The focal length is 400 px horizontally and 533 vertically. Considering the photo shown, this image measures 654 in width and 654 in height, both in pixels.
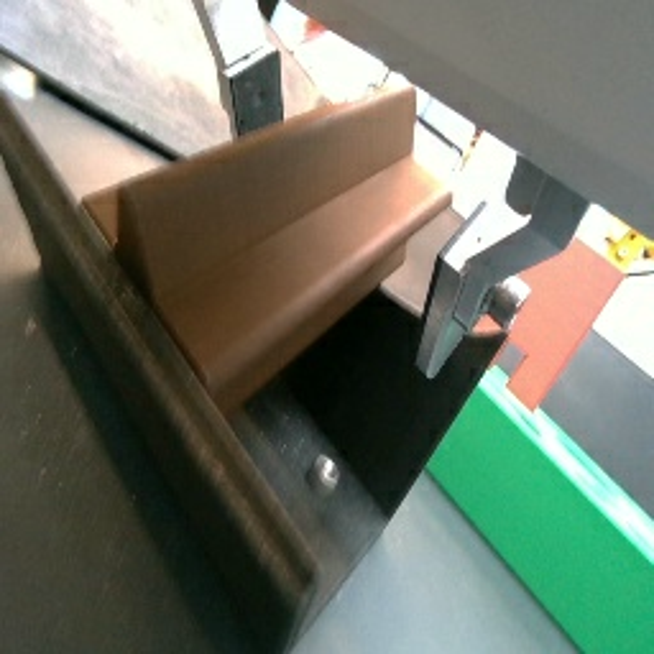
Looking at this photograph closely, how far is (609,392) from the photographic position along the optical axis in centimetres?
48.0

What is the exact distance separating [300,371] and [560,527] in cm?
15.0

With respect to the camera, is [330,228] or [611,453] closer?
[330,228]

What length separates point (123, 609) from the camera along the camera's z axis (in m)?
0.076

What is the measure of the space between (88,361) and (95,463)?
3.1 cm

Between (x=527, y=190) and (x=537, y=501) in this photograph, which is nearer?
(x=527, y=190)

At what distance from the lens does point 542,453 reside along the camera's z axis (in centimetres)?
20.7

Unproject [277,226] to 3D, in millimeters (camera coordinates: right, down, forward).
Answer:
(-12, -21, 112)

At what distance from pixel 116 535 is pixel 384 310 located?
0.103m

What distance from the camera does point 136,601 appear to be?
0.078m

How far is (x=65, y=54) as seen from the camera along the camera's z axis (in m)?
0.266

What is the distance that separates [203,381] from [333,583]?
0.058 meters

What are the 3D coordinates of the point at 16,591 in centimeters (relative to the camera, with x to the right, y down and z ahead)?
(-5.1, 3.4, 6.7)

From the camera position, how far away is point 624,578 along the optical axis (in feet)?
0.625

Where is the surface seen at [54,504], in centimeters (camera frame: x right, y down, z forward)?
(-5.4, 2.7, 8.1)

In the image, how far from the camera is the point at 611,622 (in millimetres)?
192

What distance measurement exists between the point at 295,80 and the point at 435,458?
48.6 centimetres

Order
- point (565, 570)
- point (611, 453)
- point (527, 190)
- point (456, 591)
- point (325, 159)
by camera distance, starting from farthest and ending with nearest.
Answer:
1. point (611, 453)
2. point (565, 570)
3. point (456, 591)
4. point (325, 159)
5. point (527, 190)

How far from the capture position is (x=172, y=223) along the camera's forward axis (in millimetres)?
86

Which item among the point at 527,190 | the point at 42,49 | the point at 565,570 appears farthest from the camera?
the point at 42,49

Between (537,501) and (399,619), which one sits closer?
(399,619)

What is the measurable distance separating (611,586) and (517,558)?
1.62 inches

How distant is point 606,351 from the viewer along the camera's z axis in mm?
489
